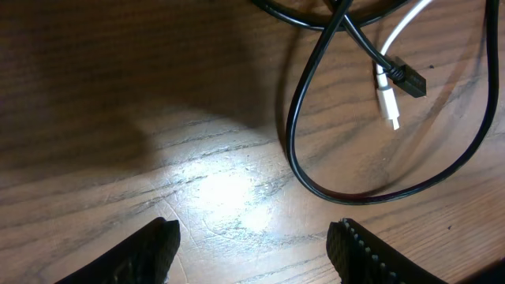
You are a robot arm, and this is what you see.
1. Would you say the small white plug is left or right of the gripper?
right
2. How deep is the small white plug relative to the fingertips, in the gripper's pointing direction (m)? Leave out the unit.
0.069
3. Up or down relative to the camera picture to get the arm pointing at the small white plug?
up
